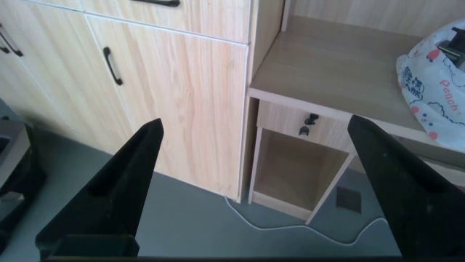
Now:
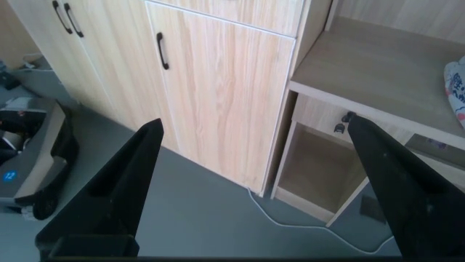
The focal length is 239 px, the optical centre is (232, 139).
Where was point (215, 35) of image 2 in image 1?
[165, 46]
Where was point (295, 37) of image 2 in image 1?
[247, 43]
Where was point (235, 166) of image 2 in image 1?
[208, 176]
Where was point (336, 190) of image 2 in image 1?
[311, 187]
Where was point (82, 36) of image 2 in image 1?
[21, 55]
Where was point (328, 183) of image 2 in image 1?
[303, 180]
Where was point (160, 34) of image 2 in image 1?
[107, 49]
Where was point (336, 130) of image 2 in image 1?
[301, 133]
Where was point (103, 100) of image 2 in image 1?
[59, 121]
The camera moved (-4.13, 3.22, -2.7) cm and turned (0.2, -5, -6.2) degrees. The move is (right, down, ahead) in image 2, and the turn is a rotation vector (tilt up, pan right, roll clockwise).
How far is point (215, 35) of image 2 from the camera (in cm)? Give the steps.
Match in image 1: (165, 46)
Lens distortion: small
With the camera's turn undone = (165, 46) rotated by (-0.2, 5, 6.2) degrees = (197, 43)
Shift in x = 197 - 215 = -18 px
Pixels from centre = 197 - 232 = -35 px
Depth = (focal length * move right - pixels from centre * move ahead) / shift = (239 * (-4.13) - (-35) * (-2.7)) / (-18) = (-987.07 - 94.5) / (-18) = -1081.57 / (-18) = 60.1 cm
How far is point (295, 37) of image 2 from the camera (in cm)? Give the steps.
Match in image 1: (247, 43)
Lens distortion: small
With the camera's turn undone = (247, 43) rotated by (-0.2, 5, 6.2) degrees = (278, 46)
Shift in x = 278 - 295 = -17 px
Pixels from centre = 278 - 232 = 46 px
Depth = (focal length * move right - pixels from centre * move ahead) / shift = (239 * (-4.13) - 46 * (-2.7)) / (-17) = (-987.07 - (-124.2)) / (-17) = -862.87 / (-17) = 50.8 cm
